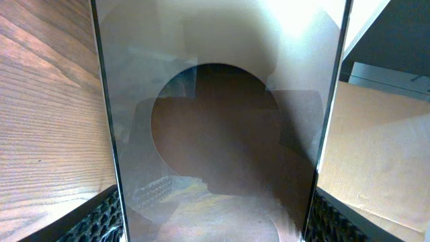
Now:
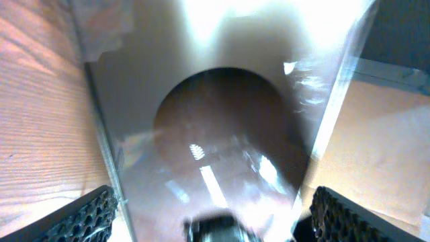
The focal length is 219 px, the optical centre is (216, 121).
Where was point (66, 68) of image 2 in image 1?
[88, 80]
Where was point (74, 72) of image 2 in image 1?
[95, 82]
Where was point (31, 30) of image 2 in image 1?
[61, 47]
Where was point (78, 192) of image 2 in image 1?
[95, 194]
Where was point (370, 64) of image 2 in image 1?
[377, 71]
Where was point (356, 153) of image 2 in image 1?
[362, 159]
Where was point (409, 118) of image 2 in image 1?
[416, 125]
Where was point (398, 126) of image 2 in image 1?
[404, 132]
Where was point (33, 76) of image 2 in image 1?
[61, 88]
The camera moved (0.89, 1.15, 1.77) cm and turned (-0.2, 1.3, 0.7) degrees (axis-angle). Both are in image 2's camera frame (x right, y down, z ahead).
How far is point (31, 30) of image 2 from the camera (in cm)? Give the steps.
In image 1: (61, 47)
Lens distortion: small
With the camera's turn undone = (61, 47) rotated by (0.2, -1.3, -0.7) degrees = (52, 47)
Disparity in x = 52 - 31 = 21 px
Pixels from centre = 52 - 216 = -164 px
Depth = (focal length * move right - pixels from centre * move ahead) / disparity = (219 * 0.89 - (-164) * 1.77) / 21 = (194.91 - (-290.28)) / 21 = 485.19 / 21 = 23.1 cm
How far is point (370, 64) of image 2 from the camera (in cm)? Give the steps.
In image 1: (377, 71)
Lens distortion: small
With the camera's turn undone = (377, 71) rotated by (0.2, -1.3, -0.7) degrees = (369, 69)
Disparity in y = 69 - 64 = 5 px, too small to triangulate
Depth ≈ 75.6 cm
